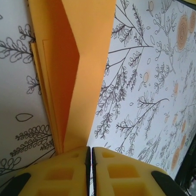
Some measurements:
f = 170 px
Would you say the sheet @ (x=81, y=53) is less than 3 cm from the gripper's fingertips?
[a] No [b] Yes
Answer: a
